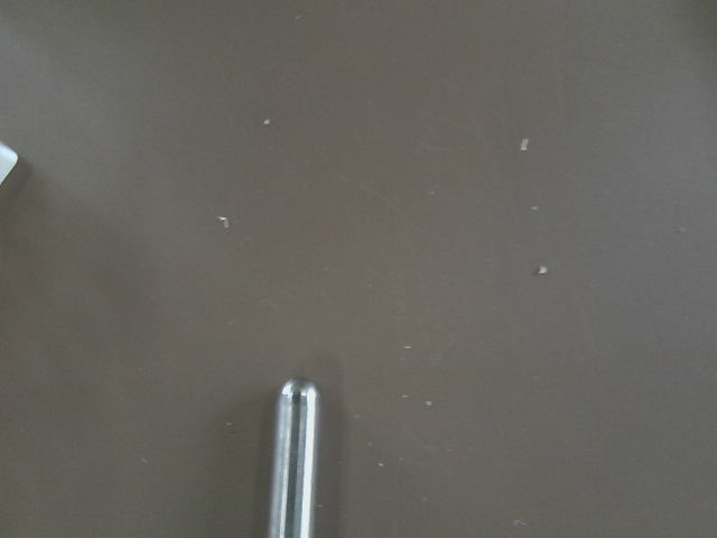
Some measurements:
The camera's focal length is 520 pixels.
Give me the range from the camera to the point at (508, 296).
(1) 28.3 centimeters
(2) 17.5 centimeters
(1) 28.3 centimeters
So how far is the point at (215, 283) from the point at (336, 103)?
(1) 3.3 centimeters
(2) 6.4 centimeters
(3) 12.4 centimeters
(3) 12.4 centimeters
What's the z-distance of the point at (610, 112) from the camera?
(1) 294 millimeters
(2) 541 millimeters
(1) 294 millimeters
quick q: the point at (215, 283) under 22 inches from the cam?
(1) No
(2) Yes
(2) Yes
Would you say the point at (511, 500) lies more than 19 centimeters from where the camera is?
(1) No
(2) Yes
(2) Yes
